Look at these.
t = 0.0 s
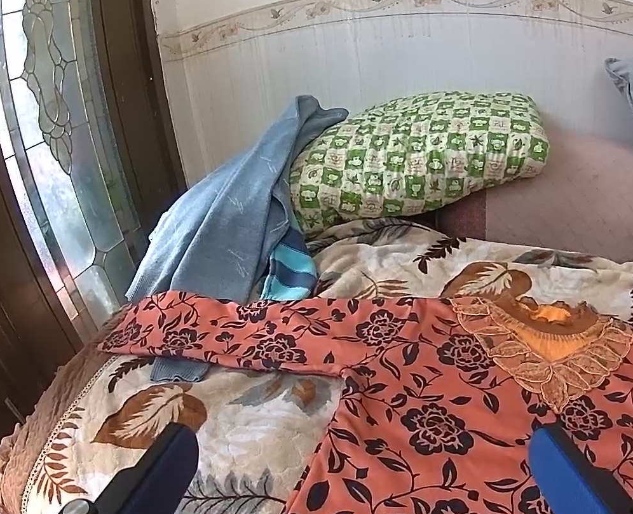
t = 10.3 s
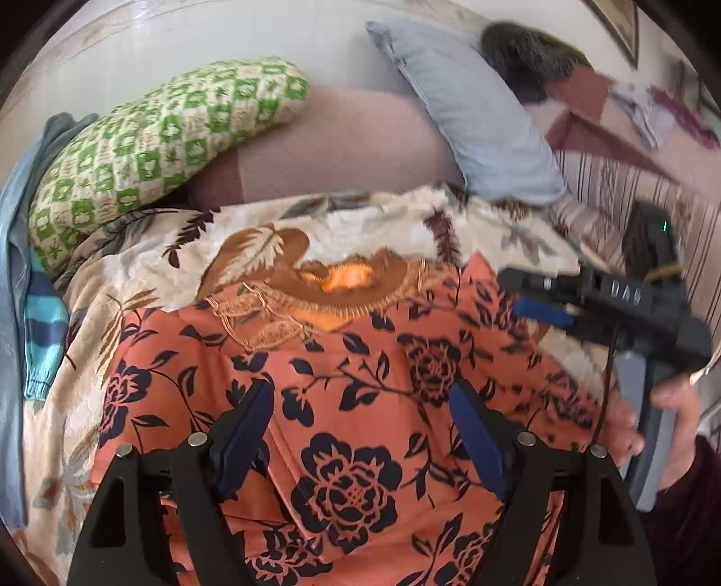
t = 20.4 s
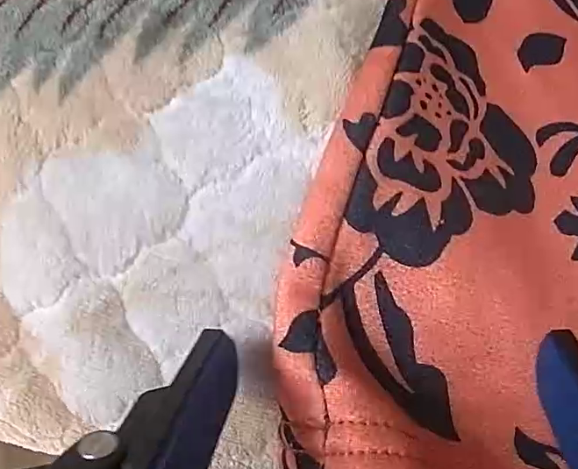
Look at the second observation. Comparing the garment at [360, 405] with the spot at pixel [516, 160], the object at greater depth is the spot at pixel [516, 160].
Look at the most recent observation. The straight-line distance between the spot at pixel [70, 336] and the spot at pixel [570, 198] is 144 mm.
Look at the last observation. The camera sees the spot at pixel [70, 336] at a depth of 131 mm.
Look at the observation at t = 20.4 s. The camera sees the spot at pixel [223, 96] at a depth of 141 mm.
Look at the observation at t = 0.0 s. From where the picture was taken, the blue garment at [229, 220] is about 681 mm away.
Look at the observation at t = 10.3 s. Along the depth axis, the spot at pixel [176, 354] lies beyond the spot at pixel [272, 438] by 29 mm.
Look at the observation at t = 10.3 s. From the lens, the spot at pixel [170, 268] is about 297 mm away.
